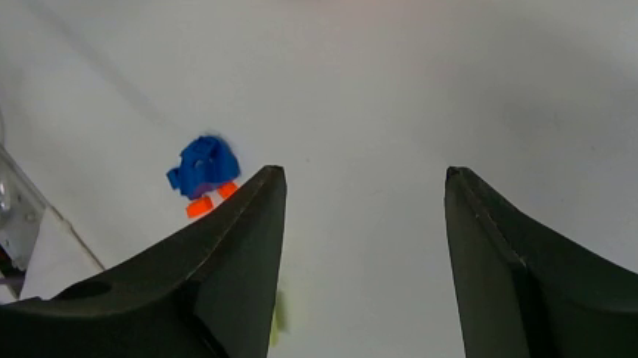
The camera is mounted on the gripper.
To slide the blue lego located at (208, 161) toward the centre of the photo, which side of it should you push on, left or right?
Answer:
left
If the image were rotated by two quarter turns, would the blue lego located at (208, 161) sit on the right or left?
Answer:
right
